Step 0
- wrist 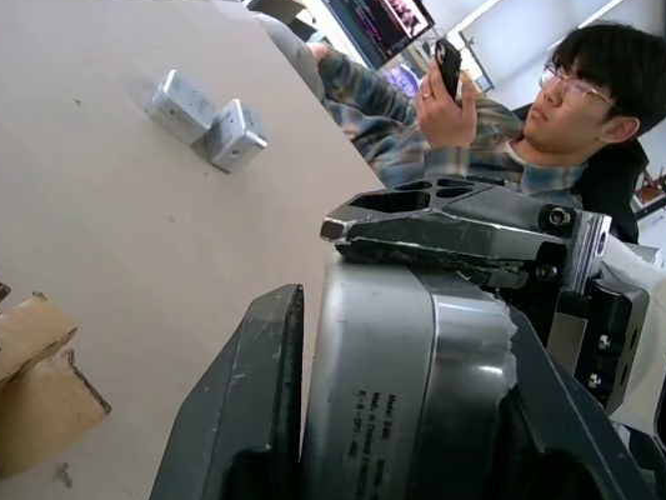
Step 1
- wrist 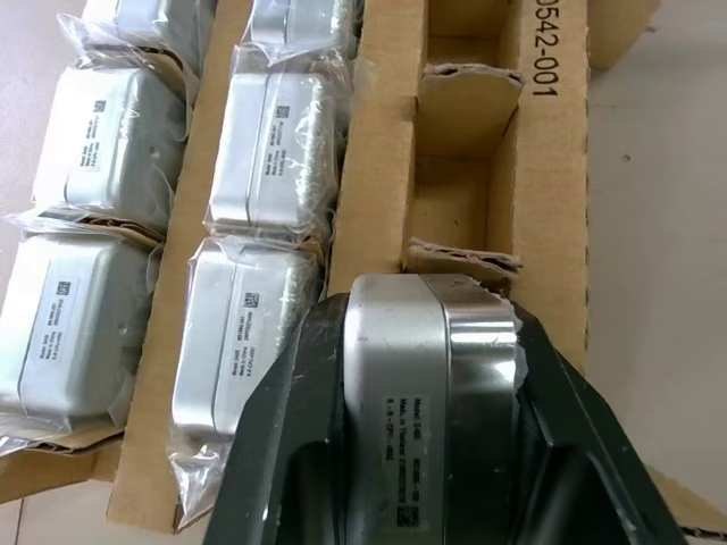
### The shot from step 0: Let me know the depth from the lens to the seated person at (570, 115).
It's 88.5 centimetres away.

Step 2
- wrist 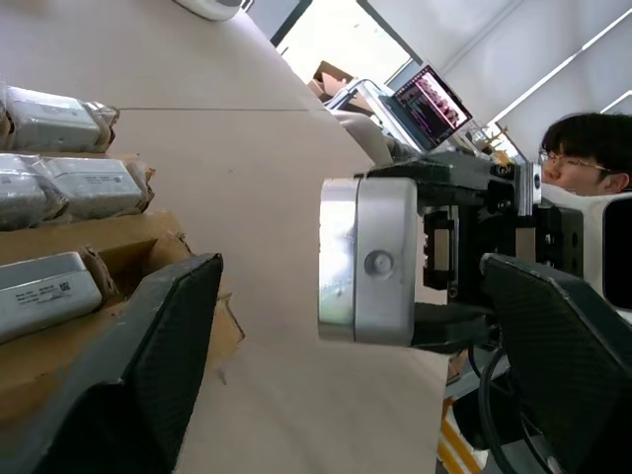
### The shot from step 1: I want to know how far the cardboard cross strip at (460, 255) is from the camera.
It's about 9.8 centimetres away.

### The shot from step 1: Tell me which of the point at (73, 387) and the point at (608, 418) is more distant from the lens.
It would be the point at (73, 387).

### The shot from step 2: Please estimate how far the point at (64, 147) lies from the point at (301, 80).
roughly 56.9 centimetres

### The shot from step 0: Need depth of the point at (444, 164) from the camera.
The depth is 85.7 centimetres.

